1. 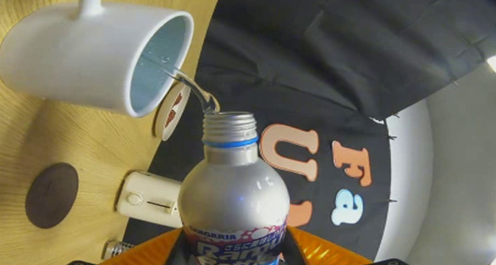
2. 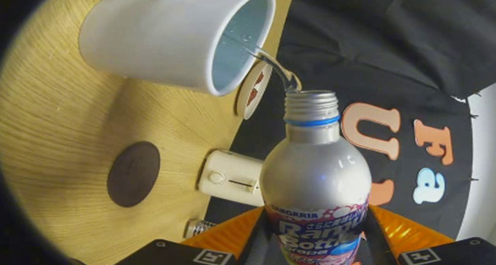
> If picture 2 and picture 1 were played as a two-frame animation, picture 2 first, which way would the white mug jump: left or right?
left
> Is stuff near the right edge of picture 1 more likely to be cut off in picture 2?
yes
